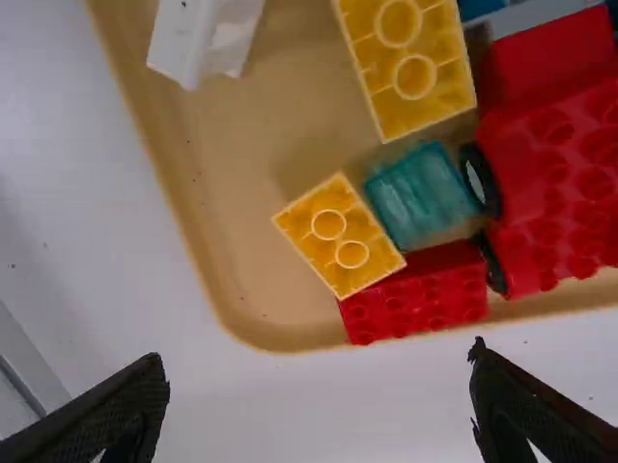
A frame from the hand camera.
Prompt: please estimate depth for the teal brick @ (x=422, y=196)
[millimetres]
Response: Approximately 146 mm

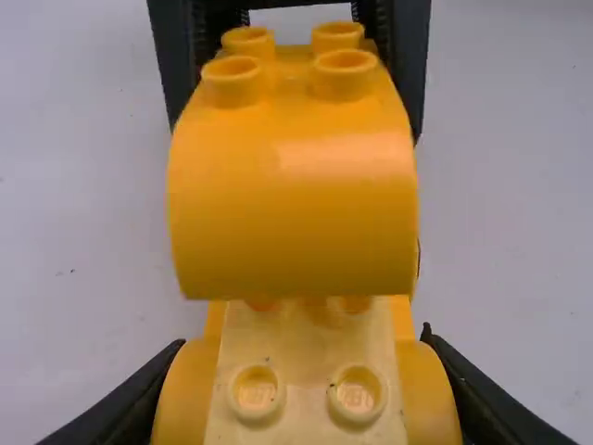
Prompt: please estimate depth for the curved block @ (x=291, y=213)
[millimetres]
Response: Approximately 48 mm

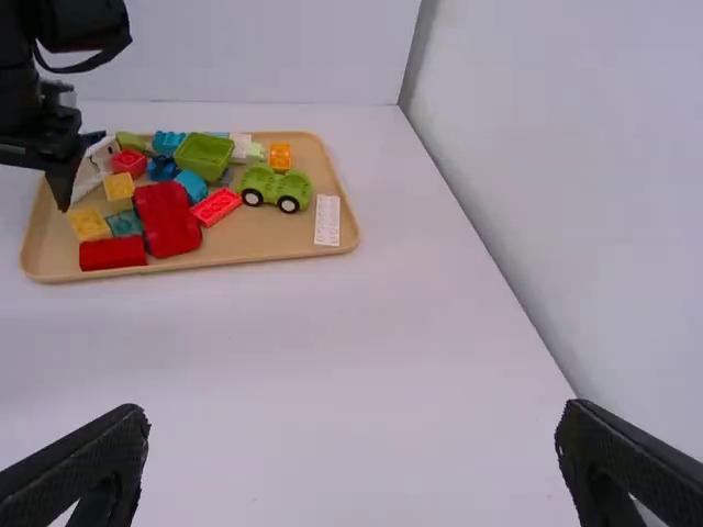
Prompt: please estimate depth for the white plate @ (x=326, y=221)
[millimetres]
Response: Approximately 564 mm

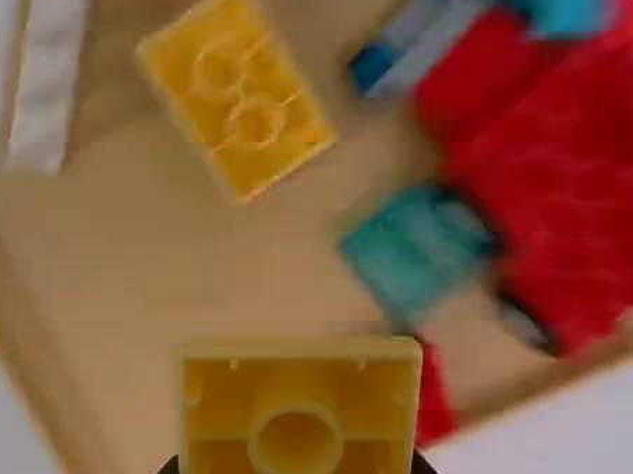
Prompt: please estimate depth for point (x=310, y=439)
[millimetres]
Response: Approximately 75 mm

